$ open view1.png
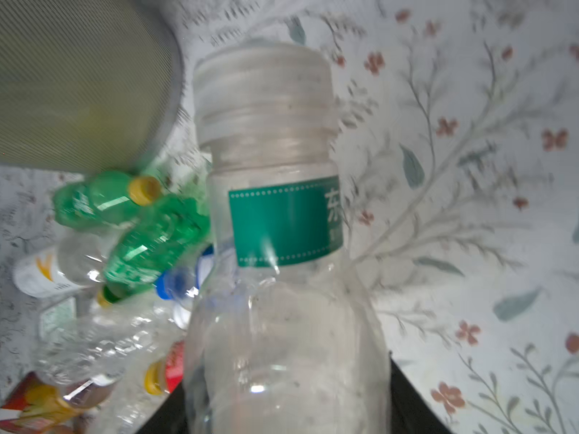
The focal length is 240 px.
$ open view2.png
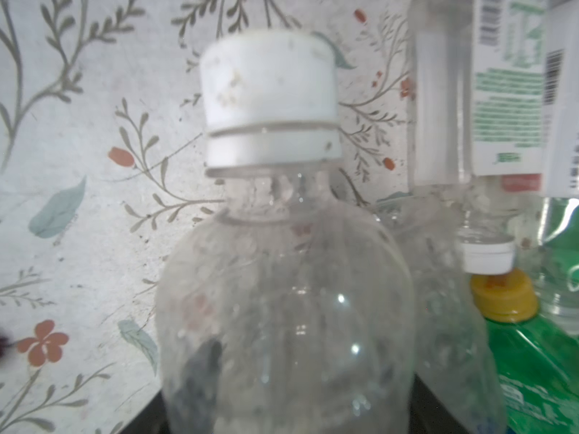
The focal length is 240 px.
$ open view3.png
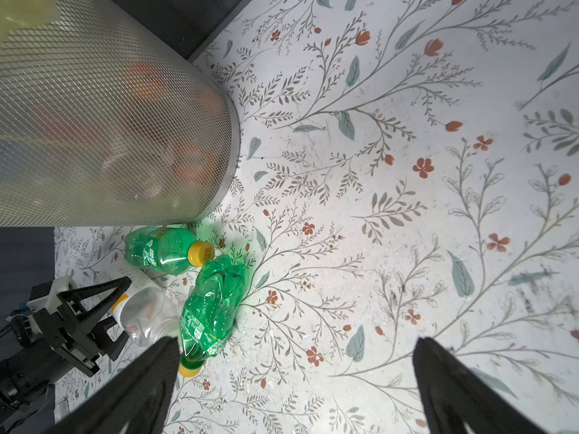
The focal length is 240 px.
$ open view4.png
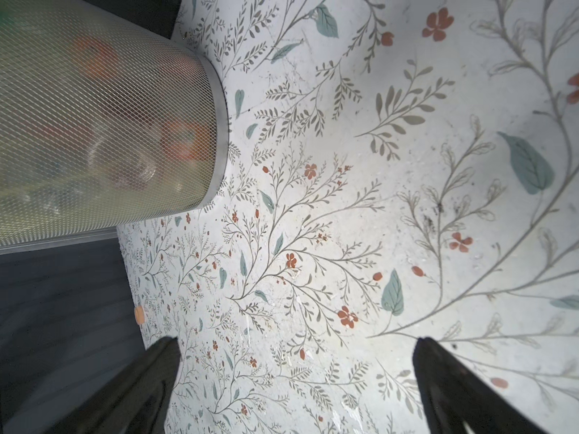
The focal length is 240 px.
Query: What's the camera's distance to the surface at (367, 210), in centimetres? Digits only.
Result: 18.8
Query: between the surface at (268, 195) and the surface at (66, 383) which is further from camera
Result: surface at (66, 383)
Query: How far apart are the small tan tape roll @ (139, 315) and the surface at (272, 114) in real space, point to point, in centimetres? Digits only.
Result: 71.0
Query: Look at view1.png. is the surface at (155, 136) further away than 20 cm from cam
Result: Yes.
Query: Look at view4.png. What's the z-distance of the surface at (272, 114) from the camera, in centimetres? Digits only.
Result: 25.1
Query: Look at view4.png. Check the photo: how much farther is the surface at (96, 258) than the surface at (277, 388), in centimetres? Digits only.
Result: 51.3
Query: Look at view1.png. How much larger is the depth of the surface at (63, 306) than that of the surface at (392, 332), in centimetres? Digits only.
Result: 14.3
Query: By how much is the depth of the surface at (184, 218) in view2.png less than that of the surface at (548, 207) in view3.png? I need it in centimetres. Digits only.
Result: 4.3
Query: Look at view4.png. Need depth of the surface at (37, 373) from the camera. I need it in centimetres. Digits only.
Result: 62.4
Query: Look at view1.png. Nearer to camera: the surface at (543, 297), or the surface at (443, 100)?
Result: surface at (543, 297)
